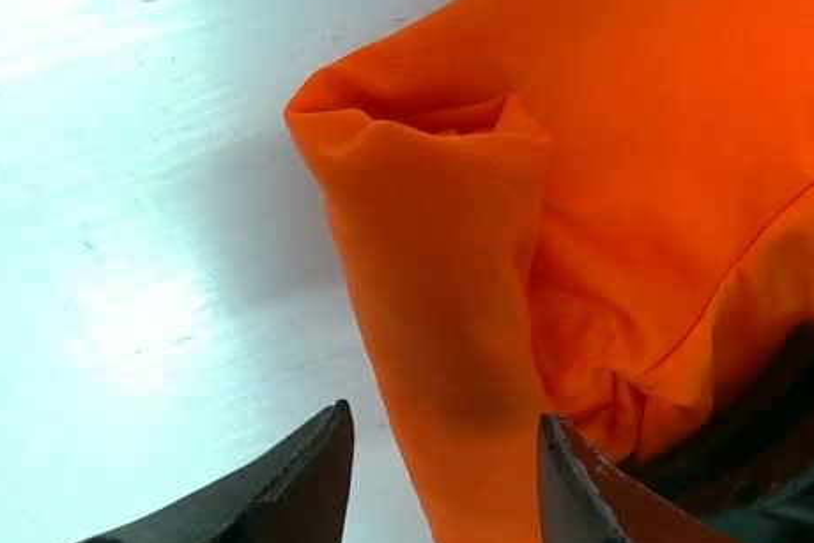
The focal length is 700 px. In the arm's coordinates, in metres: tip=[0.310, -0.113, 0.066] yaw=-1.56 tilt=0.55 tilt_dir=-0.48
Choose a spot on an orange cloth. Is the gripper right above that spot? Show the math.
Orange cloth: pixel (577, 172)
Where the gripper would land: (418, 372)
Error right in the image ≈ 0.049 m
Error up in the image ≈ 0.044 m
Image right, in the arm's axes = (cos(yaw), sin(yaw)) = (cos(-1.56), sin(-1.56)) = (0.011, -1.000)
Image up, in the arm's axes = (-sin(yaw), cos(yaw)) = (1.000, 0.011)
Move = error right × image right + error up × image up = 0.049 × (0.011, -1.000) + 0.044 × (1.000, 0.011) = (0.045, -0.049) m
Goal = tip + move = (0.310, -0.113) + (0.045, -0.049) = (0.355, -0.162) m
Length of the move = √(0.045² + (-0.049)²) = 0.067 m
Lined up (within 0.02 m)? 0.067 ≥ 0.02, so no
